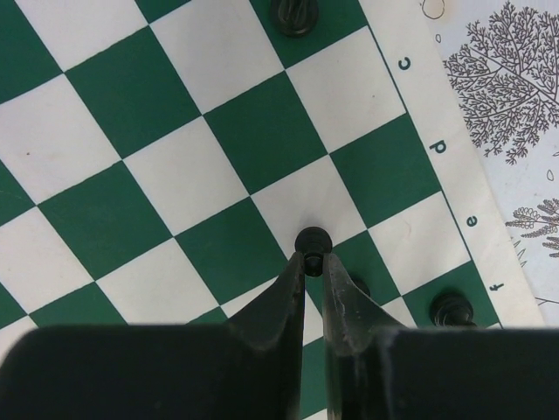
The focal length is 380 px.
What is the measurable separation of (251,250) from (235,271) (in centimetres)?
1.2

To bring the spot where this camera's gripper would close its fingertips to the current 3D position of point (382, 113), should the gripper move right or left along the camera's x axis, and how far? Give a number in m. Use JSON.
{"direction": "right", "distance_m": 0.028}

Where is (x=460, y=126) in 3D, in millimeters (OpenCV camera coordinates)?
(76, -35, 152)

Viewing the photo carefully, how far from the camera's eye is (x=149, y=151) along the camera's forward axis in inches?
6.13

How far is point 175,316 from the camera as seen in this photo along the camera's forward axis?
0.17 meters

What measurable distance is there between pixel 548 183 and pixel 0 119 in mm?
228

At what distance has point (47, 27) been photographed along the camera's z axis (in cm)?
14.6

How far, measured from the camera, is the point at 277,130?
0.15m

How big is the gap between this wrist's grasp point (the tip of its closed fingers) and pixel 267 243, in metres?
0.03

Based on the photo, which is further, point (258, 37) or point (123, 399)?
point (258, 37)

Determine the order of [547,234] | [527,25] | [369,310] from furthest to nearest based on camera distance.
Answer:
[547,234], [527,25], [369,310]

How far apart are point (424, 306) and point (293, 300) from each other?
4.09 inches

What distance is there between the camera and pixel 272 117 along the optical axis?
0.500 feet

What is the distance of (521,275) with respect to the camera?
0.551 ft

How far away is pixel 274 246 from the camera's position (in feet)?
0.54

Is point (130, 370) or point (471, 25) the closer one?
point (130, 370)

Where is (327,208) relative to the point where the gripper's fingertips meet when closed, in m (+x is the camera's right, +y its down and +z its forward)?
(0.006, -0.021, 0.012)

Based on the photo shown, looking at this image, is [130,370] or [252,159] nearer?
[130,370]

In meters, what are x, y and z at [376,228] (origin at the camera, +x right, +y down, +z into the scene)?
(0.043, 0.008, 0.163)

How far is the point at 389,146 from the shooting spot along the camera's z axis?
0.15 m

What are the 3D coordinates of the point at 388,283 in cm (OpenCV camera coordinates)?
(5.0, 3.4, 16.9)

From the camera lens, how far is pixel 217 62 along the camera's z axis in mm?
148

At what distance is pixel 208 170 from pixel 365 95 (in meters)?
0.07

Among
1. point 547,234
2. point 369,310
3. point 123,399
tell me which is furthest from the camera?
point 547,234

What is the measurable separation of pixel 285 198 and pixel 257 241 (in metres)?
0.02

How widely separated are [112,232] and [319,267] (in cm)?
8.7

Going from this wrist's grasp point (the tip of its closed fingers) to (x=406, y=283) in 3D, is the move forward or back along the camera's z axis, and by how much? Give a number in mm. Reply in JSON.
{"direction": "forward", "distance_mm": 21}
